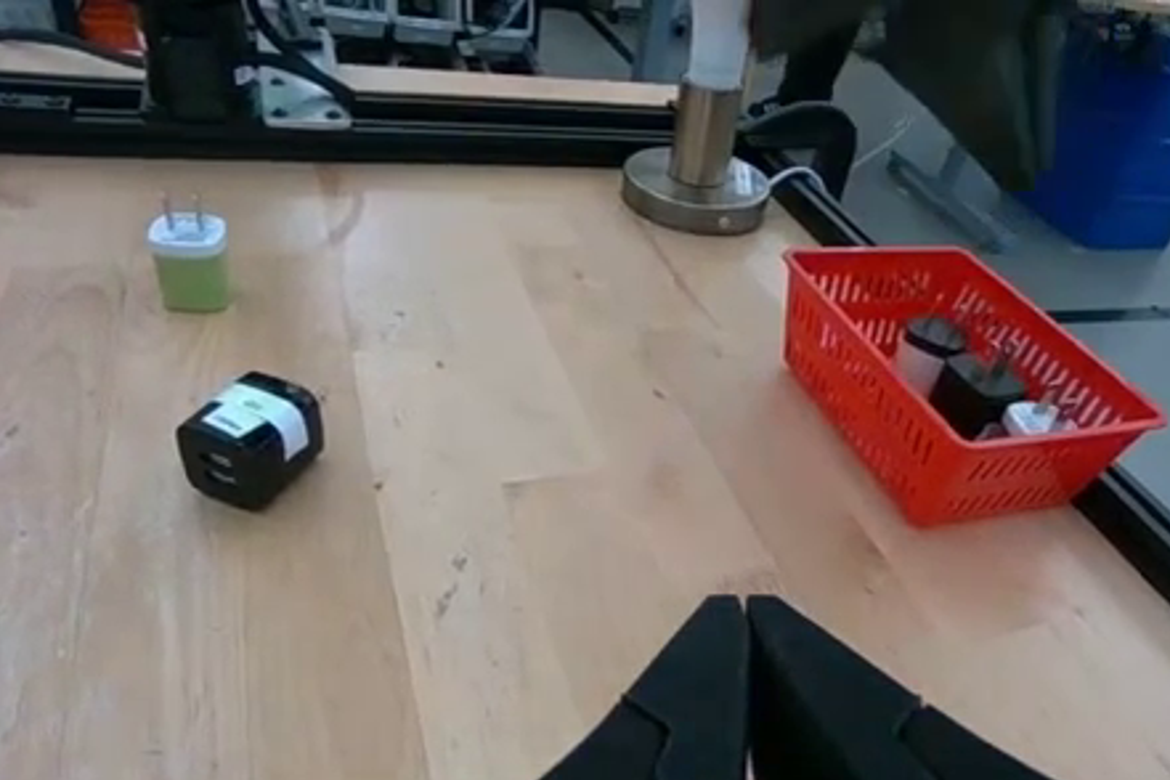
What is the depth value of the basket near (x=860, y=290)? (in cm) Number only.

43.7

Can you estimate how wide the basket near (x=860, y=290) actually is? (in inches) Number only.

6.1

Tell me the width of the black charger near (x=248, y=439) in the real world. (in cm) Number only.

5.1

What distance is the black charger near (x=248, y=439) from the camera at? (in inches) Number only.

11.4

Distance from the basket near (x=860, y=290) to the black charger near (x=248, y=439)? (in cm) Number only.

29.6

